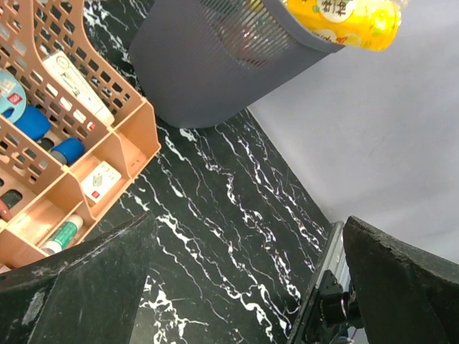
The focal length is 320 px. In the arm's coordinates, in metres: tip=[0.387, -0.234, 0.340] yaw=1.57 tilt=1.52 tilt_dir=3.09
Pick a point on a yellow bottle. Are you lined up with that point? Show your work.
Yellow bottle: pixel (354, 22)
Where the gripper would land, going straight down: (34, 322)
Gap right in the picture: about 0.160 m
Gap up in the picture: about 0.350 m
Picture right, in the arm's axes = (cos(yaw), sin(yaw)) = (cos(1.57), sin(1.57)) = (0.001, 1.000)
Picture up, in the arm's axes = (-sin(yaw), cos(yaw)) = (-1.000, 0.001)
Move = gap right * picture right + gap up * picture up = 0.160 * (0.001, 1.000) + 0.350 * (-1.000, 0.001) = (-0.350, 0.160) m
New position = tip + move = (0.387, -0.234) + (-0.350, 0.160) = (0.037, -0.074) m
Length of the move = sqrt((-0.350)^2 + 0.160^2) = 0.385 m
Lined up (within 0.02 m)? 0.385 >= 0.02, so no
